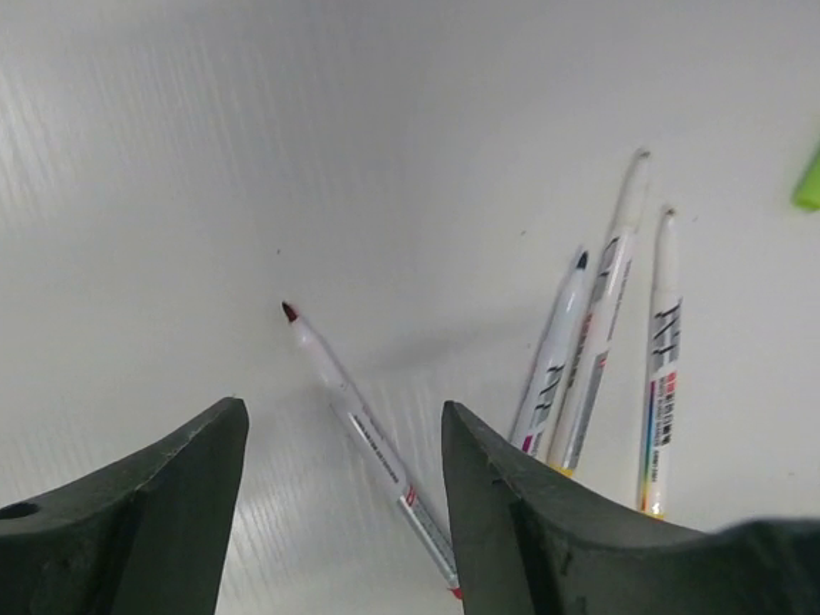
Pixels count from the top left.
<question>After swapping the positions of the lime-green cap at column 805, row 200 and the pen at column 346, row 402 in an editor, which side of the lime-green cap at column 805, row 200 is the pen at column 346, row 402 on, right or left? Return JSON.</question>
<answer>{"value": "right"}</answer>
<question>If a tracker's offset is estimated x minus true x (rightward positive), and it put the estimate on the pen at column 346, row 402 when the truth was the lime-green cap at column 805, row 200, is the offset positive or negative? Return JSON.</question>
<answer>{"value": "negative"}</answer>
